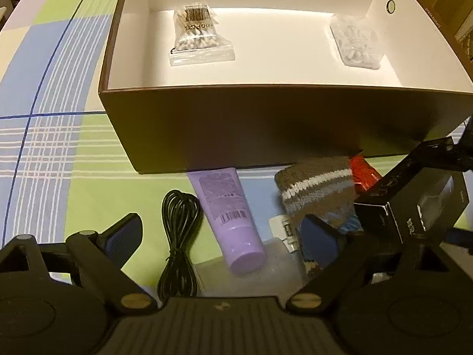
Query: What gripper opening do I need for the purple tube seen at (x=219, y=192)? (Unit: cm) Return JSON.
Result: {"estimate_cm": 3.1}
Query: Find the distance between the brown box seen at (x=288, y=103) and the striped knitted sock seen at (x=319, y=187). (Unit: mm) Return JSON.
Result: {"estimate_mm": 67}
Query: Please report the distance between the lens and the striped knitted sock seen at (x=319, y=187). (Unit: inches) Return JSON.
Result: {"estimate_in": 7.9}
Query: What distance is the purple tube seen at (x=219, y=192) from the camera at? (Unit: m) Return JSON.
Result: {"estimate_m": 0.232}
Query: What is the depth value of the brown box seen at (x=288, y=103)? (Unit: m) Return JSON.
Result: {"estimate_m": 0.181}
